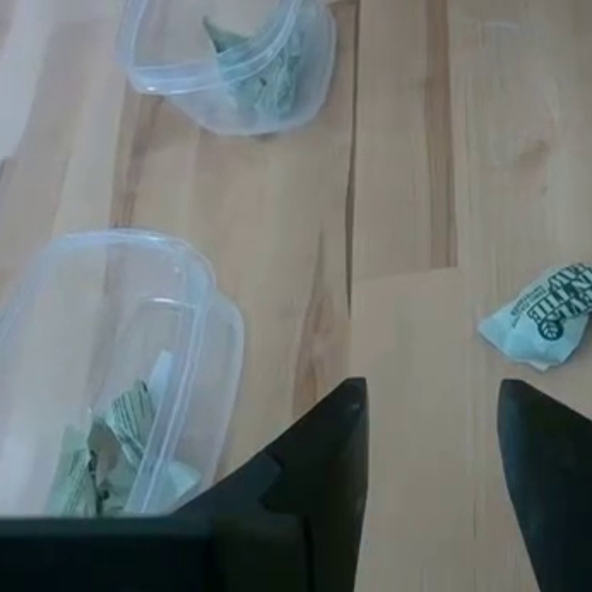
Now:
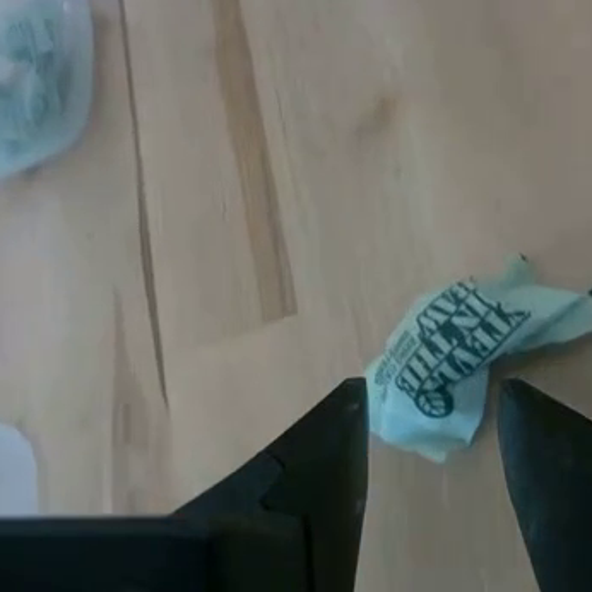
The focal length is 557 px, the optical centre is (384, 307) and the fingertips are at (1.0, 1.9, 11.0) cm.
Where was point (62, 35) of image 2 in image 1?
[309, 47]
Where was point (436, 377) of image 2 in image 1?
[556, 313]
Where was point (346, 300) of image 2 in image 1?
[494, 263]
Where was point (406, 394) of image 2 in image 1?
[533, 321]
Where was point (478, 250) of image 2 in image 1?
[591, 248]
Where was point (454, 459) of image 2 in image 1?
[551, 371]
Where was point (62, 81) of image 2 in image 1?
[299, 78]
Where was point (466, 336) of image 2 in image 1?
[580, 292]
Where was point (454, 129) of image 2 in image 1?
[588, 171]
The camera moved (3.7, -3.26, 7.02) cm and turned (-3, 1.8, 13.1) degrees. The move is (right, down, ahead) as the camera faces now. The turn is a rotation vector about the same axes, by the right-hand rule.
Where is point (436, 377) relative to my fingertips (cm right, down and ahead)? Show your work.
Match in image 1: (556, 313)
Lens distortion: small
With the camera's turn undone = (556, 313) rotated by (3, -1.8, -13.1) degrees = (531, 247)
Disparity in y = 247 - 377 = -130 px
Pixels from centre = 247 - 307 = -60 px
Depth = (focal length * move down - pixels from centre * move ahead) / disparity = (557 * (-3.26) - (-60) * 7.02) / (-130) = (-1815.82 - (-421.2)) / (-130) = -1394.62 / (-130) = 10.7 cm
Right of the camera = (x - centre x) * depth / focal length = (436 - 384) * 10.7 / 557 = 1.0 cm
Down from the camera = (y - centre y) * depth / focal length = (377 - 307) * 10.7 / 557 = 1.3 cm
Offset = (right, down, depth) - fingertips = (1.0, 1.3, 10.7) - (1.0, 1.9, 11.0) = (0.0, -0.6, -0.3) cm
Is that point where the fingertips would close? yes
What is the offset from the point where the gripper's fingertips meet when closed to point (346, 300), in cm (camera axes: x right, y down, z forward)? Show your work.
Match in image 1: (494, 263)
Lens distortion: small
With the camera's turn undone = (494, 263) rotated by (3, -1.8, -13.1) degrees = (461, 212)
Disparity in x = 461 - 346 = 115 px
Pixels from centre = 461 - 384 = 77 px
Depth = (focal length * move right - pixels from centre * move ahead) / disparity = (557 * 3.7 - 77 * 7.02) / 115 = (2060.9 - 540.54) / 115 = 1520.36 / 115 = 13.2 cm
Right of the camera = (x - centre x) * depth / focal length = (346 - 384) * 13.2 / 557 = -0.9 cm
Down from the camera = (y - centre y) * depth / focal length = (300 - 307) * 13.2 / 557 = -0.2 cm
Offset = (right, down, depth) - fingertips = (-0.9, -0.2, 13.2) - (1.0, 1.9, 11.0) = (-1.9, -2.1, 2.2) cm
Is that point where the fingertips would close? no
